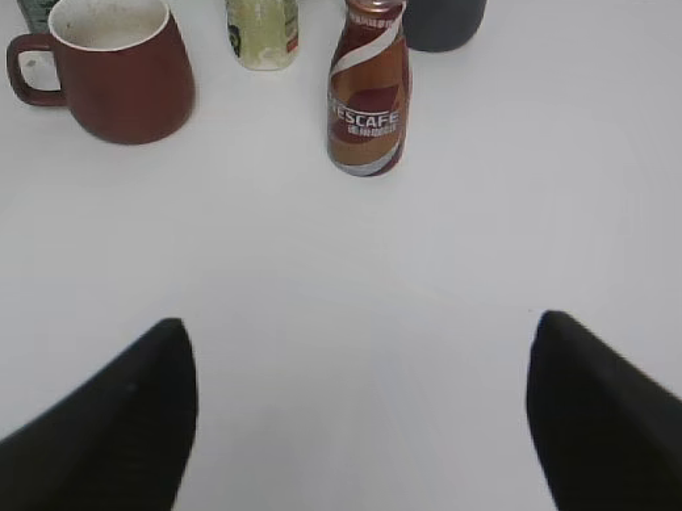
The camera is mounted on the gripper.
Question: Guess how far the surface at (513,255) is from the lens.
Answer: 16.5 in

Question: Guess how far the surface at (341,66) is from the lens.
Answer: 15.8 in

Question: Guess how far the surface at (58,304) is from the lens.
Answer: 15.5 in

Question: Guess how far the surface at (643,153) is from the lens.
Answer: 18.7 in

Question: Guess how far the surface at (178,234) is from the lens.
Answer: 16.7 in

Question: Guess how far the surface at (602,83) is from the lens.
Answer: 20.6 in

